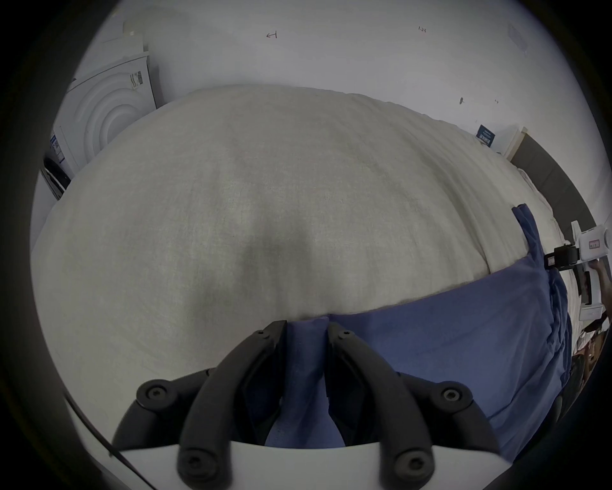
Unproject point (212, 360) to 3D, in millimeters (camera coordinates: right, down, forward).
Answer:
(-53, 65, 80)

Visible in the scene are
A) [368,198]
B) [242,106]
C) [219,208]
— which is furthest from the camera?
[242,106]

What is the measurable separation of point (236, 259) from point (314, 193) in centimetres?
8.5

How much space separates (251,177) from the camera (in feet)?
0.523

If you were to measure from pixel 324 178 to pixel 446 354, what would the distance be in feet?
0.622

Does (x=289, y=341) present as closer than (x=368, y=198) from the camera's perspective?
Yes

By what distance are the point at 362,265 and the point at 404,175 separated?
0.143m

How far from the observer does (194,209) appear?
135mm

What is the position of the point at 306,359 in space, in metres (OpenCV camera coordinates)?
(0.000, 0.059, 0.083)

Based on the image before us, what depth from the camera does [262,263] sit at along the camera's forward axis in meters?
0.115

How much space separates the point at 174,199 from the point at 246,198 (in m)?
0.076

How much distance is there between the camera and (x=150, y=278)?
3.93 inches

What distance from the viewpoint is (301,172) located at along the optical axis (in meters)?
0.168

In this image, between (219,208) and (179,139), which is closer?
(219,208)

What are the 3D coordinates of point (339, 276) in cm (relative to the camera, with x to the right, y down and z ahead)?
(2.1, 2.0, 11.5)

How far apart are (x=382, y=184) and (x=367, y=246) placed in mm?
84

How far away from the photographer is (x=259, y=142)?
0.199 m

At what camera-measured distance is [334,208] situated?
14.6 centimetres

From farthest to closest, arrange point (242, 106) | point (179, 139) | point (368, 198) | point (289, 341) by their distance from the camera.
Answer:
point (242, 106) > point (179, 139) > point (368, 198) > point (289, 341)

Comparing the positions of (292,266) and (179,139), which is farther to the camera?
(179,139)

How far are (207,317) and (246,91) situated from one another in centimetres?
65.5

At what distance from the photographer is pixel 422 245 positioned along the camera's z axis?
0.134 metres

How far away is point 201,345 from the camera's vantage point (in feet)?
0.275
